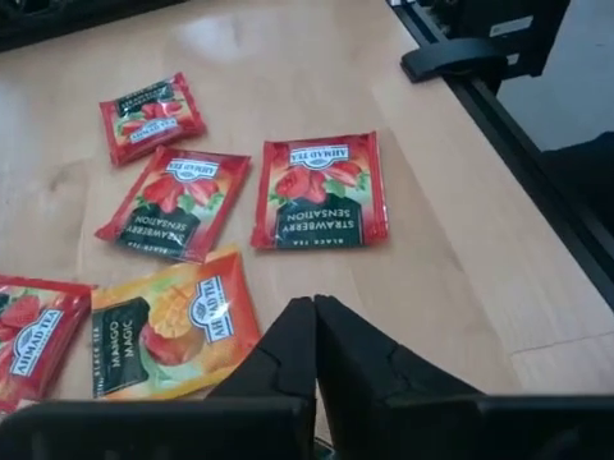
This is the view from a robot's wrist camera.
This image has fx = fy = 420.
Of the point at <337, 100> and the point at <445, 219>, the one sitting further away is the point at <337, 100>.
The point at <86, 239> appears at a camera distance of 22.3 cm.
From the lens, the point at <35, 349> is about 17.8 cm away.
The camera depth at the point at <314, 253> is 19.9 cm.
